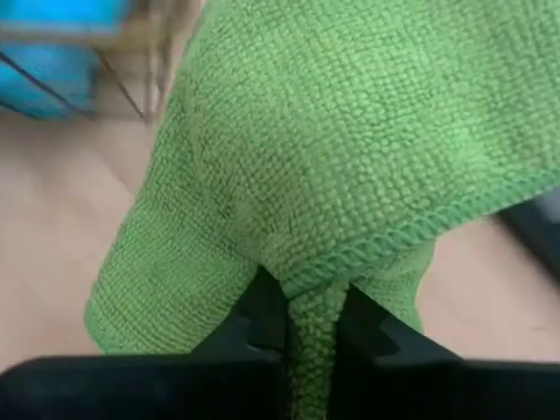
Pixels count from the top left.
What's the camera's distance to the surface at (232, 107)? A rough figure will do. -> 4 inches
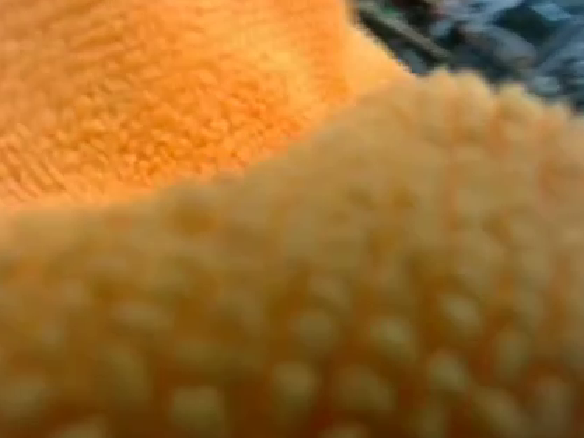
What's the camera's distance to the surface at (532, 9)? A rough figure will do. -> 131 inches
